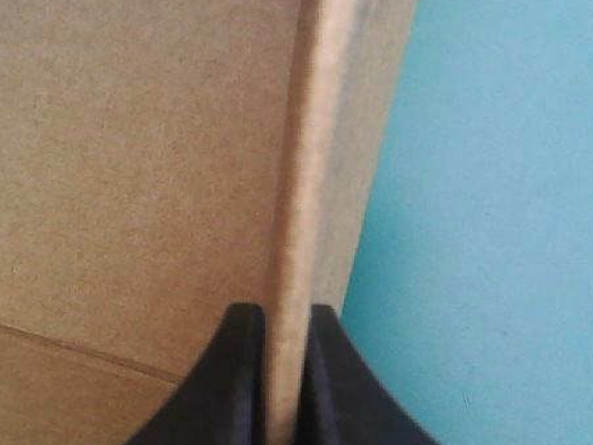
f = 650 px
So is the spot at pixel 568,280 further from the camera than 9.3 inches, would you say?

Yes.

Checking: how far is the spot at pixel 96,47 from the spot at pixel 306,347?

4.9 inches.

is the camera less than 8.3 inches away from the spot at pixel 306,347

Yes.

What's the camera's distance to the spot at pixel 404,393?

13.2 inches.

